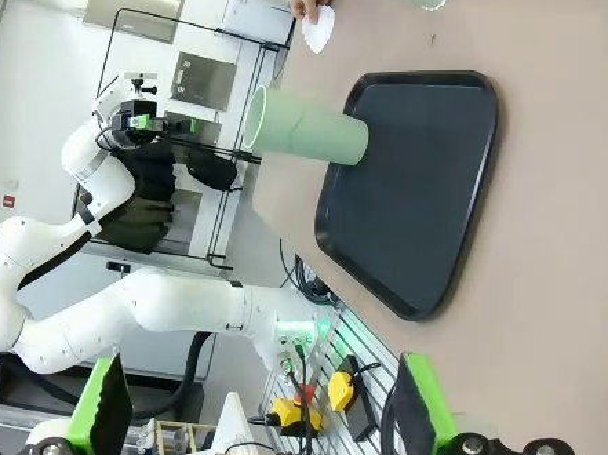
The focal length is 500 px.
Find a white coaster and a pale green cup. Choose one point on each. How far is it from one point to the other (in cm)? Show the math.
White coaster: pixel (319, 32), depth ≈ 92.8 cm
Pale green cup: pixel (284, 124), depth ≈ 62.2 cm
Offset across the image ≈ 26.9 cm
Depth offset = 92.8 − 62.2 = 30.6 cm
Total distance = √(offset across the image² + depth offset²) = √(26.9² + 30.6²) = 40.7 cm
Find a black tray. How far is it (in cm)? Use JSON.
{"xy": [394, 218], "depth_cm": 57.6}
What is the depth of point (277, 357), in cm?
101.6
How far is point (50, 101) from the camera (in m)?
4.052
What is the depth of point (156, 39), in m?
4.123
